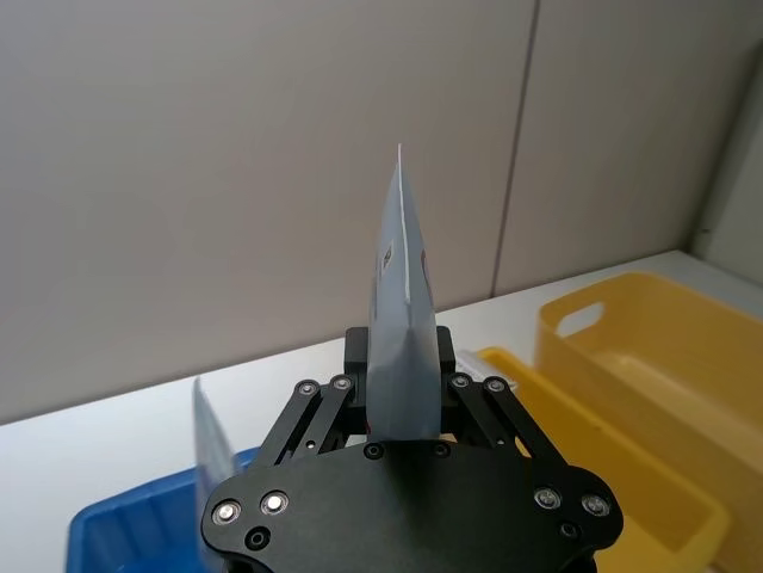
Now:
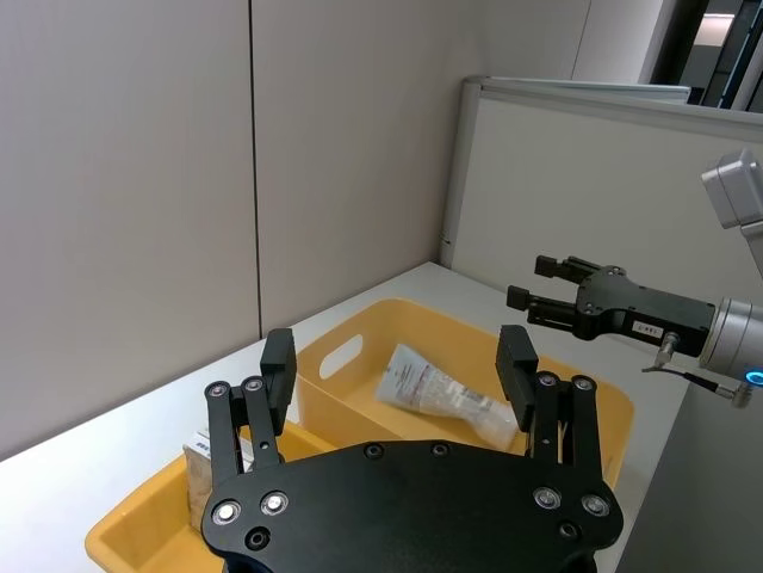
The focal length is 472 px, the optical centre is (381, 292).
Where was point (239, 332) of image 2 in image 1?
[469, 287]
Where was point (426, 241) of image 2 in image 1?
[677, 228]
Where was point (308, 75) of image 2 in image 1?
[586, 39]
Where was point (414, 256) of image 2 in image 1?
[661, 241]
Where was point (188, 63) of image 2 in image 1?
[482, 30]
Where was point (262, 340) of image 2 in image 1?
[494, 299]
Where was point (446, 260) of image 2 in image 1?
[699, 250]
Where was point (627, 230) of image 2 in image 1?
out of view
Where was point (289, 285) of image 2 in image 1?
[527, 251]
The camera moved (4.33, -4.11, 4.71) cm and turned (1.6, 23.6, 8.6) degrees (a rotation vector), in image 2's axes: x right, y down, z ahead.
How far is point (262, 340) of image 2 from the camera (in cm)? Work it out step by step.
Match in image 1: (494, 299)
Lens distortion: small
Corrected for the turn = (494, 299) rotated by (-1.6, -23.6, -8.6) degrees = (298, 310)
Disparity in x = 298 − 262 = 36 px
Pixels from centre = 298 − 381 = -83 px
Depth = (focal length × move right − pixels from centre × move ahead) ÷ disparity = (472 × 4.33 − (-83) × 4.71) ÷ 36 = (2043.76 − (-390.93)) ÷ 36 = 2434.69 ÷ 36 = 67.6 cm
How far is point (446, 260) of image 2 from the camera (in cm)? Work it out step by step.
Match in image 1: (699, 250)
Lens distortion: small
Corrected for the turn = (699, 250) rotated by (-1.6, -23.6, -8.6) degrees = (461, 242)
Disparity in y = 242 − 260 = -18 px
Pixels from centre = 242 − 292 = -50 px
Depth = (focal length × move down − pixels from centre × move ahead) ÷ disparity = (472 × (-4.11) − (-50) × 4.71) ÷ (-18) = (-1939.92 − (-235.5)) ÷ (-18) = -1704.42 ÷ (-18) = 94.7 cm
